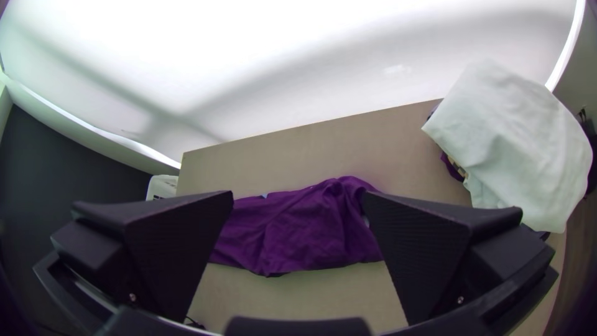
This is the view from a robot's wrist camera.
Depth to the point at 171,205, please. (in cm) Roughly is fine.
6 cm.
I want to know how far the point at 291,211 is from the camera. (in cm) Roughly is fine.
40 cm.
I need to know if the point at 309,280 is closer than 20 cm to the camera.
Nope.
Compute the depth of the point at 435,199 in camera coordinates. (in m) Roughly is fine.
0.32 m.
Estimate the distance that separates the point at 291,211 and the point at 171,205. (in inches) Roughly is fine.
14 in.
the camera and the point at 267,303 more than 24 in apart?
Nope.
